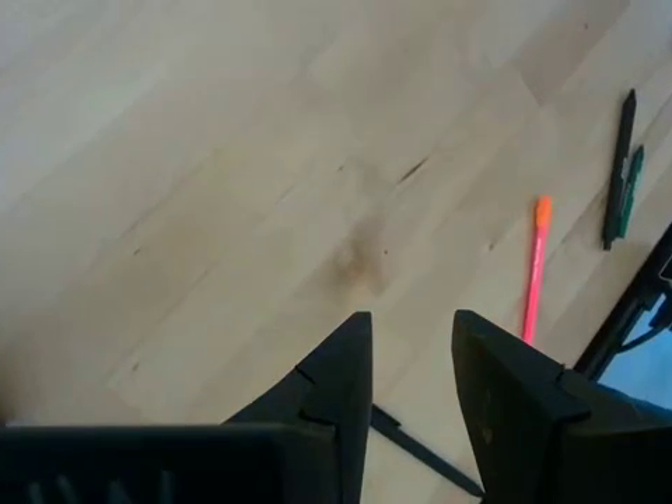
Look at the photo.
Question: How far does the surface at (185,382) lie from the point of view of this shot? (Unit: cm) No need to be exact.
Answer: 28

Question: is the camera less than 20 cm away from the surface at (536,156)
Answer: nope

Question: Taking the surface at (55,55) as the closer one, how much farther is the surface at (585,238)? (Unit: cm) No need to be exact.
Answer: 14

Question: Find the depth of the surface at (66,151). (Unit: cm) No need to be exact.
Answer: 25

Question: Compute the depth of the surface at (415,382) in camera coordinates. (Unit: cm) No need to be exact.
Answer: 33

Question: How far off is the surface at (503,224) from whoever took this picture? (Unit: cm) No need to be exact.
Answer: 35

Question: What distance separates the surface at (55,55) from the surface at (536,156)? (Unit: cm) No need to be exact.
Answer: 33

